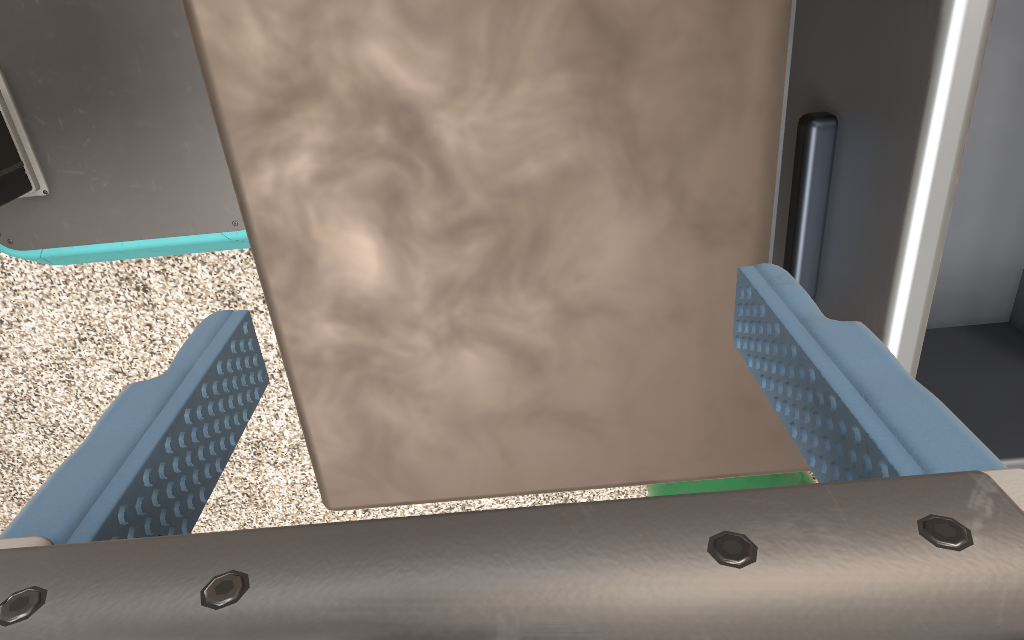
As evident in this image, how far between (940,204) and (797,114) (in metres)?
0.099

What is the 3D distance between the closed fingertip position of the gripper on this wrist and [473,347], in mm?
288

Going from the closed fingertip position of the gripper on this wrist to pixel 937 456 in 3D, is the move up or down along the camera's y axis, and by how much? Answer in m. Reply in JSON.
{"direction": "down", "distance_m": 0.017}

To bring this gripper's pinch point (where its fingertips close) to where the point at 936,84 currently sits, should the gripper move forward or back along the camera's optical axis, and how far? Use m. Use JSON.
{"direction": "forward", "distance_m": 0.044}

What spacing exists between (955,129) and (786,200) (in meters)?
0.115

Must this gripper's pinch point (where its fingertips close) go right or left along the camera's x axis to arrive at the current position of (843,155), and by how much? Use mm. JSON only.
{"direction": "right", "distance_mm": 130}

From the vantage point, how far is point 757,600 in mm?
63

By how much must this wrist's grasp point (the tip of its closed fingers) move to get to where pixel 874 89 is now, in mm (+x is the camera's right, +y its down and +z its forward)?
(128, -80, 76)

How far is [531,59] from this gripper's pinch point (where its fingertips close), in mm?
249

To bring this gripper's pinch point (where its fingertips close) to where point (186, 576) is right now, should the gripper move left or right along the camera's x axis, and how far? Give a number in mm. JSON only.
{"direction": "left", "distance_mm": 30}

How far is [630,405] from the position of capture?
0.475m

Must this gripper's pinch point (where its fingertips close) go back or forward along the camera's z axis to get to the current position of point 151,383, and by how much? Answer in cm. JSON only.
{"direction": "back", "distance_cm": 3.2}

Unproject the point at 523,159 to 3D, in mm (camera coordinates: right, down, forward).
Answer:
(6, -90, 395)

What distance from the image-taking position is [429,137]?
1.272ft

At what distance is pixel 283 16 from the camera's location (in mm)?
357

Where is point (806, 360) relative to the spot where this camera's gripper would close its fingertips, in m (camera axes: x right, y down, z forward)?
(0.056, 0.006, -0.041)

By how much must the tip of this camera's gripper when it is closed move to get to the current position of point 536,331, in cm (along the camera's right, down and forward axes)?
(1.9, 0.6, 28.3)

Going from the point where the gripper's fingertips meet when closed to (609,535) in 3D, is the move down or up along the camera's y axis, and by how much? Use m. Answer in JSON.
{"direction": "down", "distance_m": 0.021}

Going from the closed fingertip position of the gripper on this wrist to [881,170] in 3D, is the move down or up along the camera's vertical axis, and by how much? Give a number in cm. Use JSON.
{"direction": "up", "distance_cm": 5.2}

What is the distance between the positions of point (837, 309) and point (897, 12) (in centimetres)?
11.2
